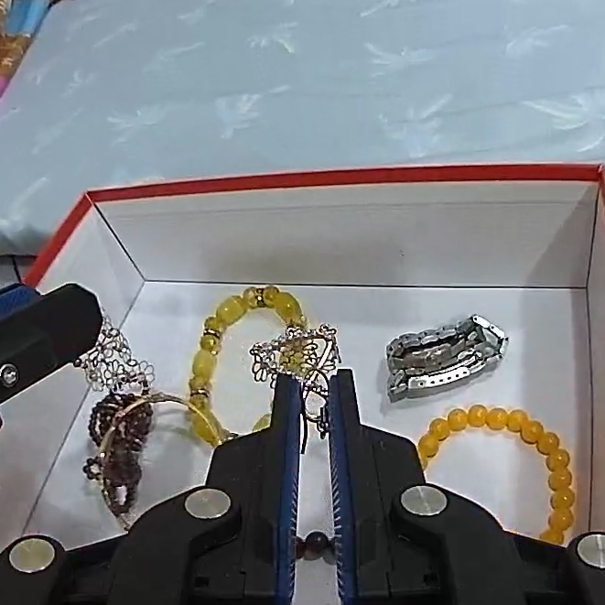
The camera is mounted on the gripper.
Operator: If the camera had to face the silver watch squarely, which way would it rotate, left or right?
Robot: Right.
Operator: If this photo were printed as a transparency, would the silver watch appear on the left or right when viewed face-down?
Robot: Left.
